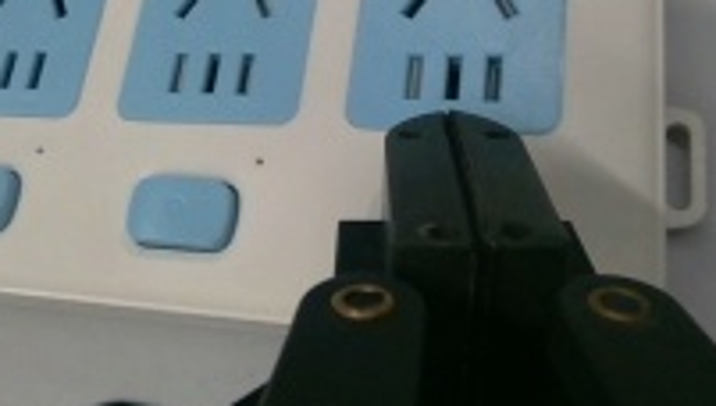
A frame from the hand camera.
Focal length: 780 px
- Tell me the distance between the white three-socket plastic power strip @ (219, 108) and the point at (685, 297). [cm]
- around 8.6 cm
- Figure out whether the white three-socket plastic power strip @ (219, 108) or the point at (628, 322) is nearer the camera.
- the point at (628, 322)
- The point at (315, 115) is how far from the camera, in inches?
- around 5.0 in
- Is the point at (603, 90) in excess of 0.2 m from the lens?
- no
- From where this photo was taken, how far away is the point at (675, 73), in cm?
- around 14.3 cm
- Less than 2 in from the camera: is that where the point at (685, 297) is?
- no
